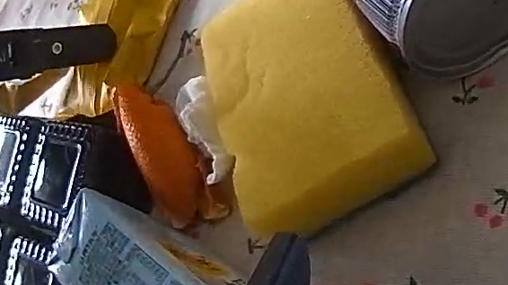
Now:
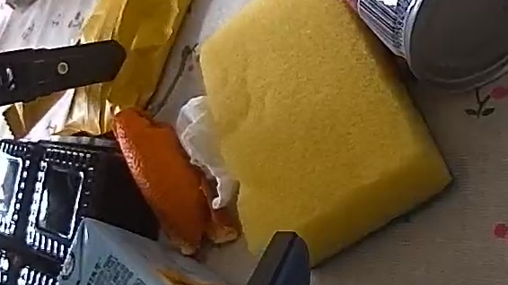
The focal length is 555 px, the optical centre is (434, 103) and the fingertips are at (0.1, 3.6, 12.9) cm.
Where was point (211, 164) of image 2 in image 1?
[208, 141]
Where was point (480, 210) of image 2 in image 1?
[462, 190]
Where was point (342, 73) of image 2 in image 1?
[338, 58]
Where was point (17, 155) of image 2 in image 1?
[15, 128]
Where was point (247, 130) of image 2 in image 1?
[244, 109]
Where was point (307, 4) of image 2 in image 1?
out of view
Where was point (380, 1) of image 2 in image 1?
out of view
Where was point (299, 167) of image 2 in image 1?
[293, 144]
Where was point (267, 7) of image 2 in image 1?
out of view
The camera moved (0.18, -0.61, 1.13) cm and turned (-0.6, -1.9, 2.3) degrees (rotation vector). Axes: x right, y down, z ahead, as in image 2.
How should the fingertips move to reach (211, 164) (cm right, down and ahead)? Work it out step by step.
Match in image 1: (208, 141)
Lens distortion: noticeable, but triangulation still works here
With the camera's turn undone = (208, 141) rotated by (0.6, 1.9, -2.3) degrees = (231, 143)
Parallax in y = 143 - 164 = -21 px
Pixels from centre = 143 - 103 = 40 px
Depth = (focal length × move down - pixels from centre × move ahead) / parallax = (555 × (-0.61) - 40 × 1.13) / (-21) = (-338.55 - 45.2) / (-21) = -383.75 / (-21) = 18.3 cm
Right of the camera ≈ -7.9 cm
Down from the camera ≈ 2.2 cm
From the fingertips = (right, down, depth) - fingertips = (-7.9, 2.2, 18.3) - (0.1, 3.6, 12.9) = (-8.0, -1.4, 5.4) cm
Between the fingers? no
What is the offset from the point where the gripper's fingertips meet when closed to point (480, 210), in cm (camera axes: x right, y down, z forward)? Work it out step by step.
Match in image 1: (462, 190)
Lens distortion: small
With the camera's turn undone = (462, 190) rotated by (0.6, 1.9, -2.3) degrees = (484, 183)
Parallax in y = 183 - 210 = -27 px
Pixels from centre = 183 - 103 = 80 px
Depth = (focal length × move down - pixels from centre × move ahead) / parallax = (555 × (-0.61) - 80 × 1.13) / (-27) = (-338.55 - 90.4) / (-27) = -428.95 / (-27) = 15.9 cm
Right of the camera = (x - centre x) × depth / focal length = (480 - 434) × 15.9 / 555 = 1.3 cm
Down from the camera = (y - centre y) × depth / focal length = (210 - 103) × 15.9 / 555 = 3.1 cm
From the fingertips = (right, down, depth) - fingertips = (1.3, 3.1, 15.9) - (0.1, 3.6, 12.9) = (1.2, -0.5, 3.0) cm
Between the fingers? no
